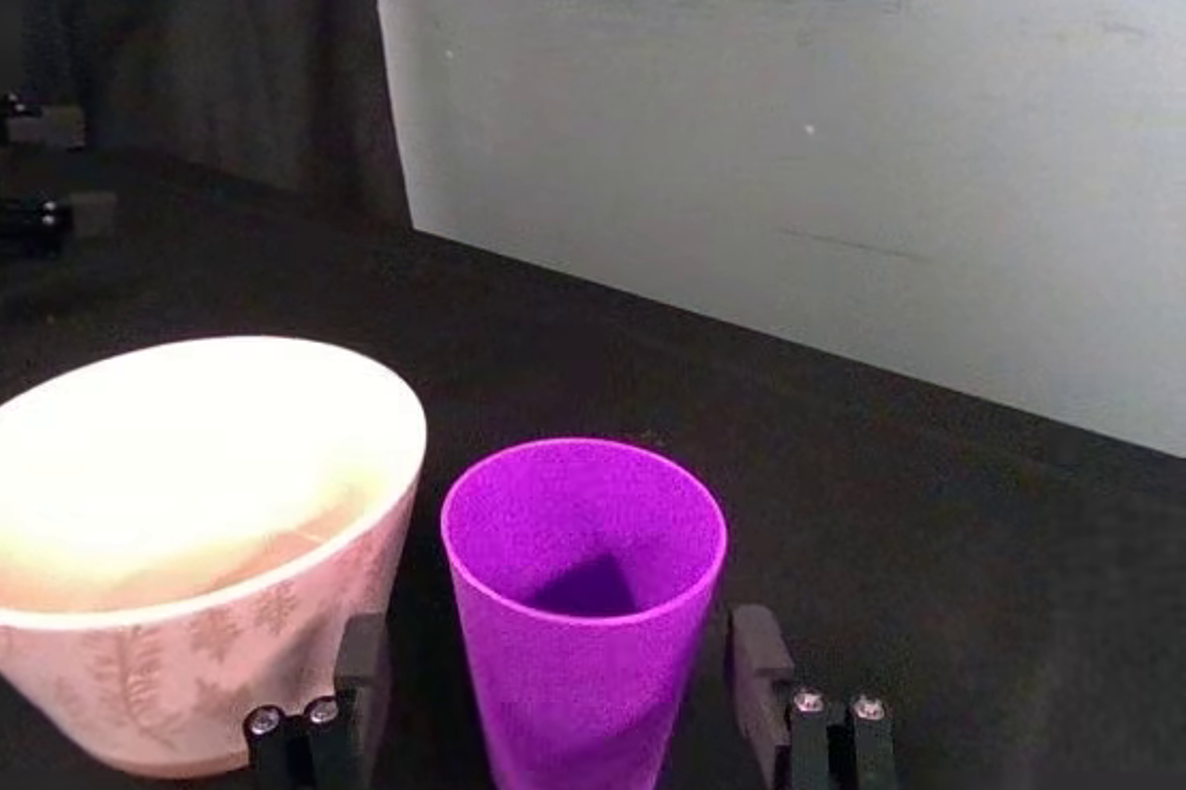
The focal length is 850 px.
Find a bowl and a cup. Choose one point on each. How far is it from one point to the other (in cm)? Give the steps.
Bowl: at (161, 529), depth ≈ 28.2 cm
Cup: at (585, 634), depth ≈ 15.7 cm
Difference across the image ≈ 13.0 cm
Depth difference = 28.2 − 15.7 = 12.5 cm
Total distance = √(difference across the image² + depth difference²) = √(13.0² + 12.5²) = 18.0 cm
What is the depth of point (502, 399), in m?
0.40
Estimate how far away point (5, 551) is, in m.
0.23
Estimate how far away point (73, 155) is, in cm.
81.4
